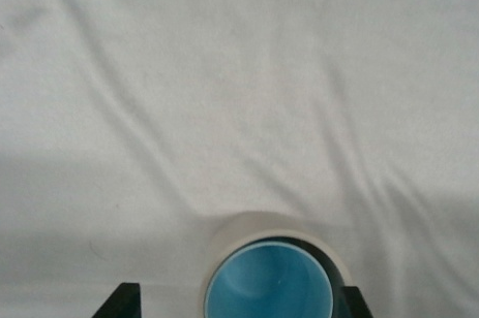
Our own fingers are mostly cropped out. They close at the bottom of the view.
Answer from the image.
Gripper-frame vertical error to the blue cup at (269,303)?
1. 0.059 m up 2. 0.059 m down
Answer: 2
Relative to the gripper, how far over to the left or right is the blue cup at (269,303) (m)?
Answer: 0.013 m to the right
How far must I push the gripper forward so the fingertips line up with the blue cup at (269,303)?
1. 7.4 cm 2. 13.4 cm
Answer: 2
